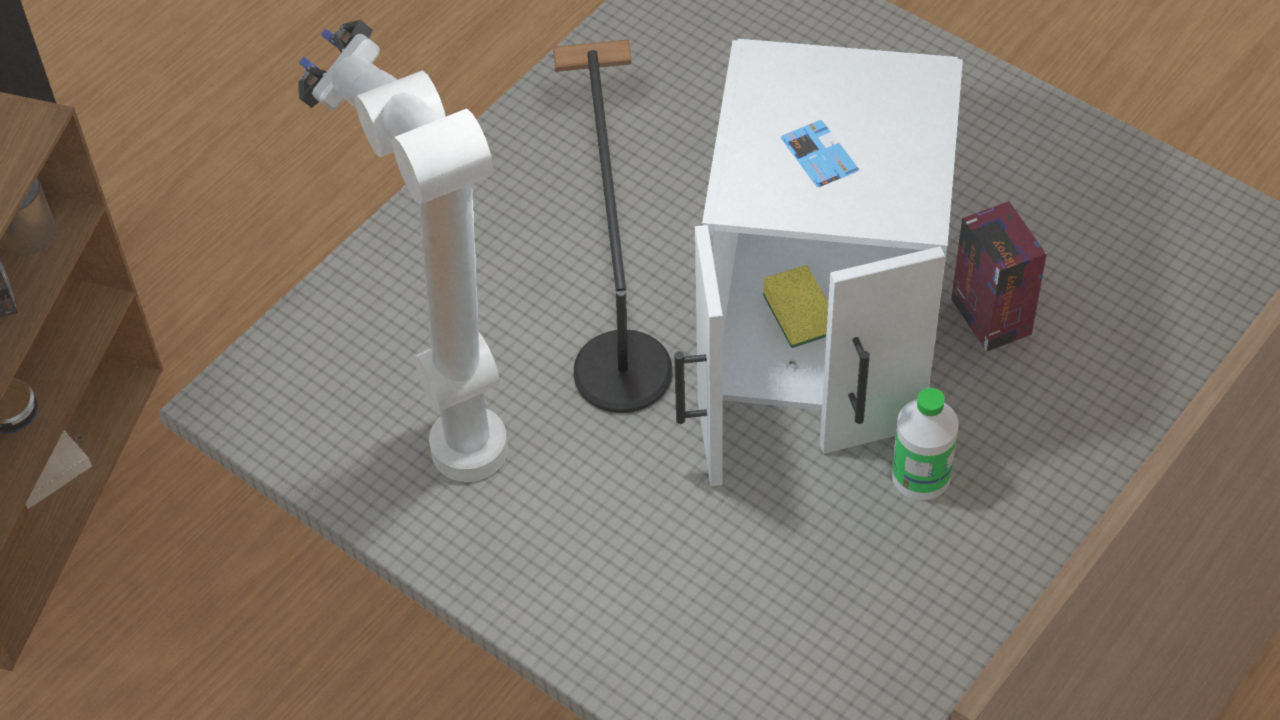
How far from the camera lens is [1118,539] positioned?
6.509 ft

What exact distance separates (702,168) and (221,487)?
1145mm

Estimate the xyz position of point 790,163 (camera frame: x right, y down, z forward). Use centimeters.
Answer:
(16.6, -21.7, 248.9)

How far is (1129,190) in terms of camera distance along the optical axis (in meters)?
2.881

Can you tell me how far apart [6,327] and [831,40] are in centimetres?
127.5

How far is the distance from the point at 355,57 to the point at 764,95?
46.2 centimetres

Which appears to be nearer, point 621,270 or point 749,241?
point 621,270

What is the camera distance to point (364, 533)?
8.562ft

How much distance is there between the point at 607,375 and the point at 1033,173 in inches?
24.96

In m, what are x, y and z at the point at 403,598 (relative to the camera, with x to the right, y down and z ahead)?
(-0.369, 0.372, 3.518)

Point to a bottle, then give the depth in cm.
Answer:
(924,446), 252.7 cm

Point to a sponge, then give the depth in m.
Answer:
(797,305), 2.730 m

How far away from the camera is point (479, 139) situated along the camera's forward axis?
2.134 m

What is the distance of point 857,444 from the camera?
8.718ft

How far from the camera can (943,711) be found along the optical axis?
8.049ft

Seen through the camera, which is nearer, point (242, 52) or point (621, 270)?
point (621, 270)

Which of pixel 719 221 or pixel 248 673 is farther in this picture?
pixel 248 673

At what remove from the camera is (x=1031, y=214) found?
112.71 inches

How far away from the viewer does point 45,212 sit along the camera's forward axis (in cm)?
336.2
